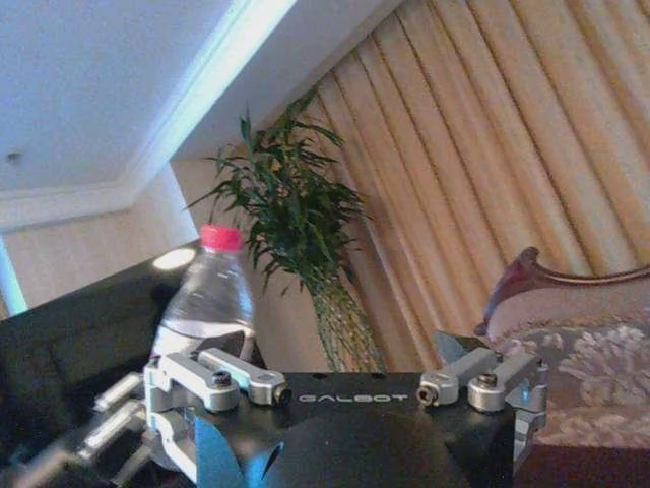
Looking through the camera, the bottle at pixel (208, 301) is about 0.33 metres away.
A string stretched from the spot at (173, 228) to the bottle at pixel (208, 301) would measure 2.80 metres.
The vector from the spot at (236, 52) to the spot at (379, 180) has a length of 1.13 metres.
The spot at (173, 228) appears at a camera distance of 2.94 metres.
